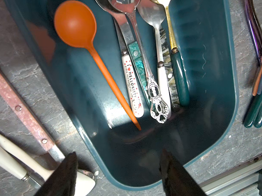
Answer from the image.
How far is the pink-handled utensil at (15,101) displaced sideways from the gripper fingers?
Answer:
For the pink-handled utensil at (15,101): 11.0 cm to the left.
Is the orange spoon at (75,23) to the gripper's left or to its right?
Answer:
Left, I think.
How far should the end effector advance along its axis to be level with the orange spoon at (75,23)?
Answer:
Roughly 9.2 cm.
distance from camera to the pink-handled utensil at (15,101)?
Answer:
Estimated at 15.3 cm.
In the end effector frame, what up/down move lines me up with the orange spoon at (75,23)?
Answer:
Target offset 6.7 cm up.
